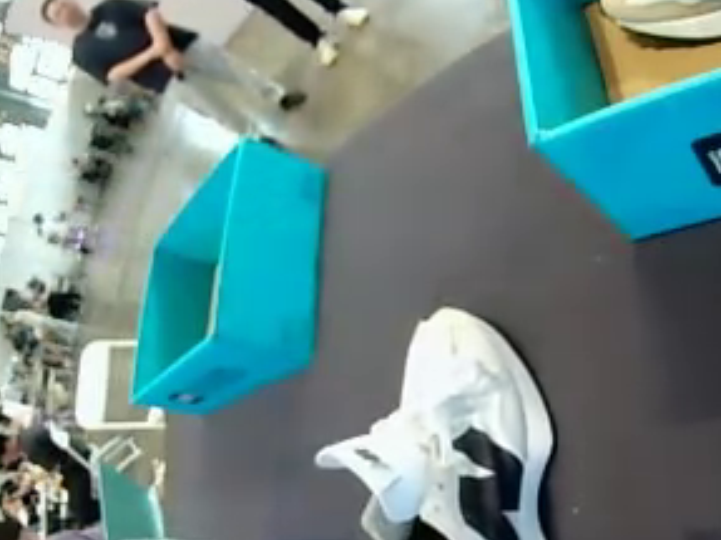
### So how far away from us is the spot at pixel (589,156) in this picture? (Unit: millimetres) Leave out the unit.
287

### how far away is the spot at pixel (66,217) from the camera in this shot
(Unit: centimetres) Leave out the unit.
636.3

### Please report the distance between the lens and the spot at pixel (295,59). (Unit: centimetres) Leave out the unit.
353.4

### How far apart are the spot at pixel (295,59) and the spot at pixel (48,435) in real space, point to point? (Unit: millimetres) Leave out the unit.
3260

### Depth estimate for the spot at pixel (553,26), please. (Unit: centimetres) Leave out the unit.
38.5

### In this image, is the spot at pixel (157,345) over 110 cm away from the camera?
no

